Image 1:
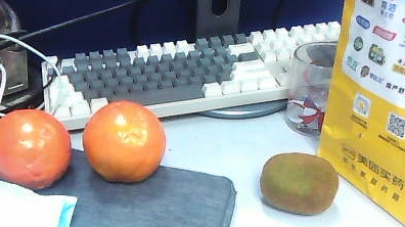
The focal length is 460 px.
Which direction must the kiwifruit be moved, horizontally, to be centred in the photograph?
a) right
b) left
b
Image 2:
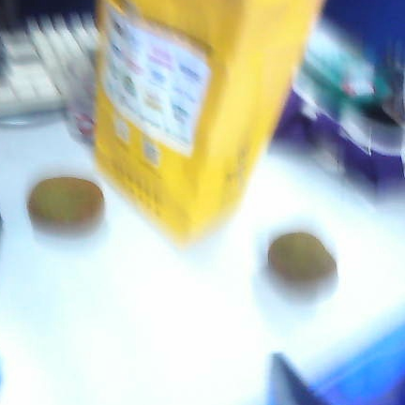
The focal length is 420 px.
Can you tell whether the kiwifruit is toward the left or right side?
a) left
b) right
b
